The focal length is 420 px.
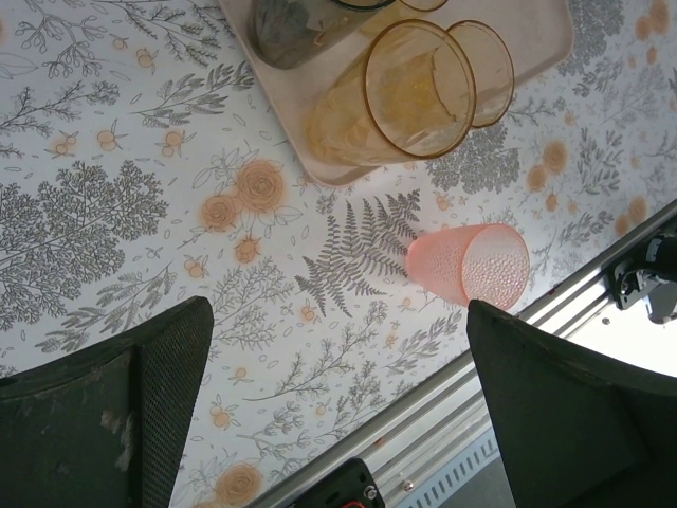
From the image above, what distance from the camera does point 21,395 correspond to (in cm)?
6.3

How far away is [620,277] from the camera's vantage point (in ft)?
1.81

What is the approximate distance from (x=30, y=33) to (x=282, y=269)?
0.822 feet

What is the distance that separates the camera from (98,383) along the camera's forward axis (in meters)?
0.08

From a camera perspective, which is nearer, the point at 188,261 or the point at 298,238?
the point at 188,261

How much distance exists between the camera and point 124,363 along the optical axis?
0.09 m

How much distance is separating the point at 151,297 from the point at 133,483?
256mm

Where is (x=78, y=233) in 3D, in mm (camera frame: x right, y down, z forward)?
(-190, -16, 306)

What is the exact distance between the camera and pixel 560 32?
1.588ft

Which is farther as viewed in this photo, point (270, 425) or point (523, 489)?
point (270, 425)

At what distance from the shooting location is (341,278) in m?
0.40

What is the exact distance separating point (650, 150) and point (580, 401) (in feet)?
2.17

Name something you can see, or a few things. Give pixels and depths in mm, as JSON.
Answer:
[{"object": "floral tablecloth", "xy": [127, 212], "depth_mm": 318}]

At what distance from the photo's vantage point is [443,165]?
1.425 feet

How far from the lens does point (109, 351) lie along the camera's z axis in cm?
9.3

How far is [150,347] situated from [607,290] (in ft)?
2.04

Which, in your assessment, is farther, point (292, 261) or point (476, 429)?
point (476, 429)

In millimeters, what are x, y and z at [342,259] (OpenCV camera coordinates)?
(7, 5, 395)
